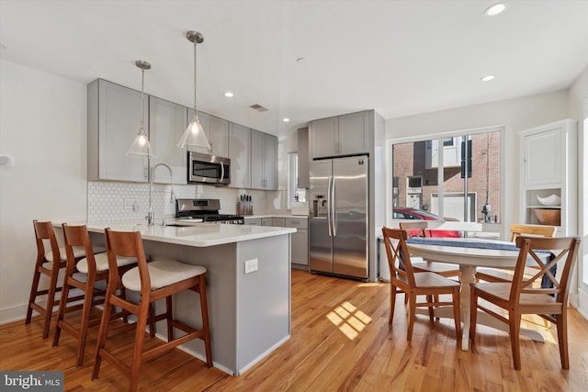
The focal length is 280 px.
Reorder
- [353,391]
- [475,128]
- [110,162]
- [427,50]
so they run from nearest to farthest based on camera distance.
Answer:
[353,391]
[427,50]
[110,162]
[475,128]

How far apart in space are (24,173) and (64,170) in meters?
0.31

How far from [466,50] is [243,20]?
1.91 meters

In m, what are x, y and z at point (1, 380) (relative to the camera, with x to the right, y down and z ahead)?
(-1.86, 1.17, 1.75)

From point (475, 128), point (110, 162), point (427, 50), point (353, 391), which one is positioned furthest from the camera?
point (475, 128)

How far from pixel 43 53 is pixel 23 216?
153 centimetres

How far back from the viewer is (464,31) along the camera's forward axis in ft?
7.06

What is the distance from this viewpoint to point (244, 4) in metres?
1.87

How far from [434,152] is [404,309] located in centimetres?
247

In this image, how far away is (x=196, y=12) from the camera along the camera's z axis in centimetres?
194

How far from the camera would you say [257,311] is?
1.95 m

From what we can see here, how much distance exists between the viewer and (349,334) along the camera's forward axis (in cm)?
235

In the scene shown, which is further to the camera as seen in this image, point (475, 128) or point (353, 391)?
point (475, 128)

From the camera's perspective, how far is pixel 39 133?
109 inches

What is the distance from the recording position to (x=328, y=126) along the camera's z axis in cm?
435

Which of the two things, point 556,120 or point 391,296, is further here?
point 556,120

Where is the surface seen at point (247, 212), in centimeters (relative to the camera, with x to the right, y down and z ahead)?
(-87, 31, 518)

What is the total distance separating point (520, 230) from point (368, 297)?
178cm

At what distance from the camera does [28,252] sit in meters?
2.74

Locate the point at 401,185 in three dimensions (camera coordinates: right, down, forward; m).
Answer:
(1.72, -0.16, 4.41)

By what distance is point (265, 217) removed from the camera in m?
4.74

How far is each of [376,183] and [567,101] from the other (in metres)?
2.34

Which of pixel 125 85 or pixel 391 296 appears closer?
pixel 391 296
